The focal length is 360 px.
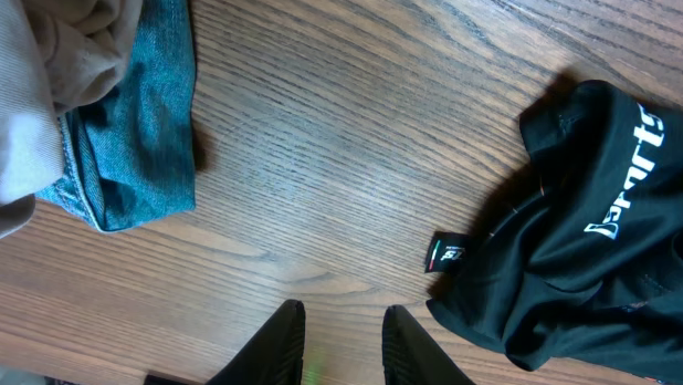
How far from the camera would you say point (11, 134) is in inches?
3.18

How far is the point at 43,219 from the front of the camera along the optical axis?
21.2cm

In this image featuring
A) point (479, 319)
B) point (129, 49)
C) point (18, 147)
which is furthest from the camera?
point (479, 319)

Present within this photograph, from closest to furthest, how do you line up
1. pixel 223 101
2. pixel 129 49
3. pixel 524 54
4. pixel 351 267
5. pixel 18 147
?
pixel 18 147 < pixel 129 49 < pixel 524 54 < pixel 223 101 < pixel 351 267

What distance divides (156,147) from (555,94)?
0.166 meters

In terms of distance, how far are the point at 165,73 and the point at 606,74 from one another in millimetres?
171

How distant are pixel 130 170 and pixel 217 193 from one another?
0.050 m

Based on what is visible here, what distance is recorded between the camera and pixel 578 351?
0.599ft

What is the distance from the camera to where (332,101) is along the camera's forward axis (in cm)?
15.4

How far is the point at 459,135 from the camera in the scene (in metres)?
0.158

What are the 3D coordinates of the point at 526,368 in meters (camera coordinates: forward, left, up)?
(0.191, -0.100, -0.095)

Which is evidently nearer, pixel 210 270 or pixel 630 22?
pixel 630 22

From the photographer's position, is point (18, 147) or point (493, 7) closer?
point (18, 147)

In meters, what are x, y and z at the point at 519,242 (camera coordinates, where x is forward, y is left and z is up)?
(0.161, -0.081, -0.023)

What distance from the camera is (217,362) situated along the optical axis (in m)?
0.298

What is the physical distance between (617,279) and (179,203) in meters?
0.199

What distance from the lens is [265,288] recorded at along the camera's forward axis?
233 millimetres

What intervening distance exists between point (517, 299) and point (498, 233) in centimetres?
3.5

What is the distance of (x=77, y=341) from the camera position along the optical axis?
0.971ft

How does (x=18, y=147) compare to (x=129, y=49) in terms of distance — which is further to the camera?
(x=129, y=49)

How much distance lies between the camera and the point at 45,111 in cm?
8.1

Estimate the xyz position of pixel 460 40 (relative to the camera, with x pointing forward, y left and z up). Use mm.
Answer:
(135, -45, 58)

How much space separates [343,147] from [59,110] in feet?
0.341
